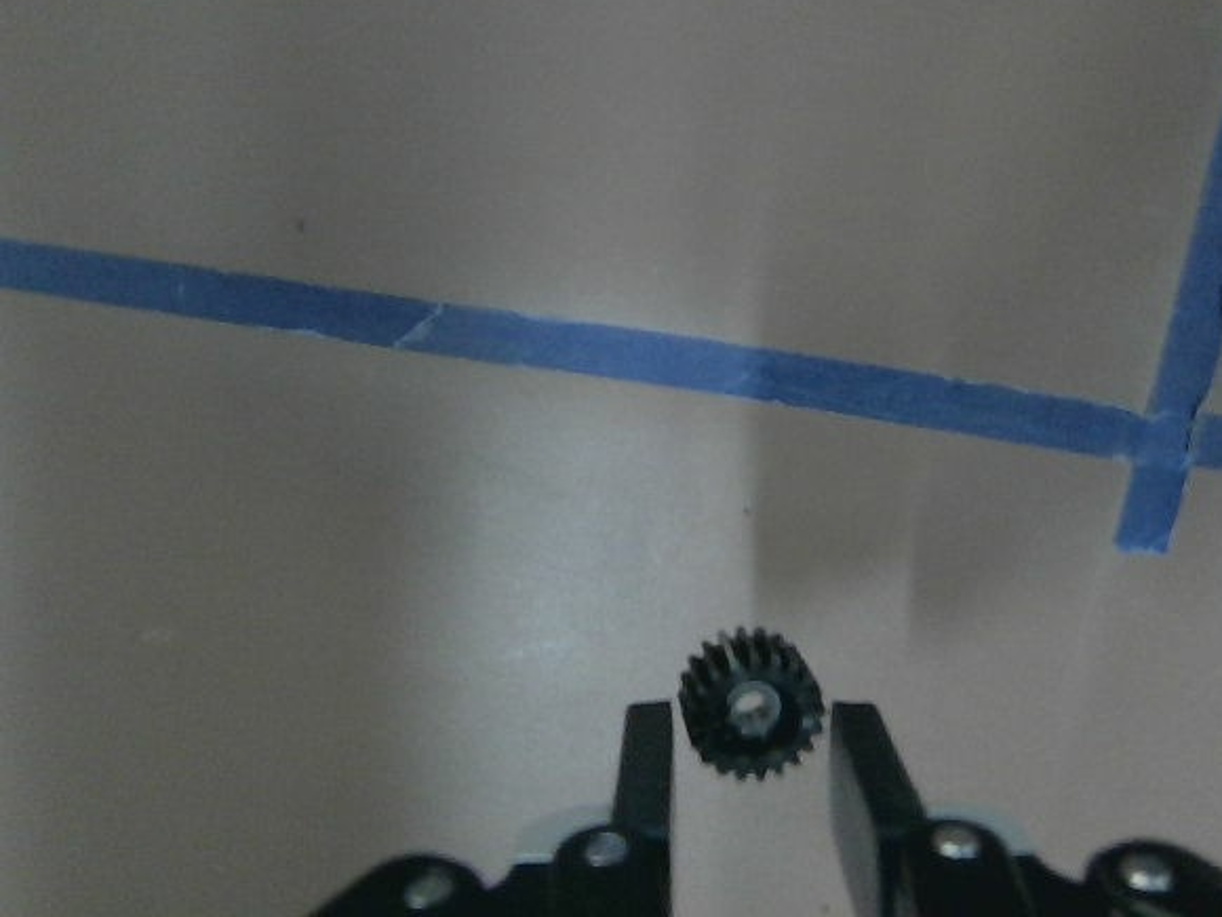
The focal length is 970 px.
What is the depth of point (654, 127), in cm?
17.4
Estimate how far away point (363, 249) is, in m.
0.183
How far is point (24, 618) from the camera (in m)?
0.206
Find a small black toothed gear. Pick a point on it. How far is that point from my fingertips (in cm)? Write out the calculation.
Where the fingertips would meet: at (752, 770), depth ≈ 16.0 cm
Small black toothed gear: at (751, 700), depth ≈ 15.9 cm
Ahead = object depth − fingertip depth = 15.9 − 16.0 = -0.1 cm
Right of the fingertips ≈ 0.0 cm
Down from the fingertips ≈ -1.2 cm
Total distance = √(ahead² + right² + down²) = √((-0.1)² + 0.0² + (-1.2)²) = 1.2 cm
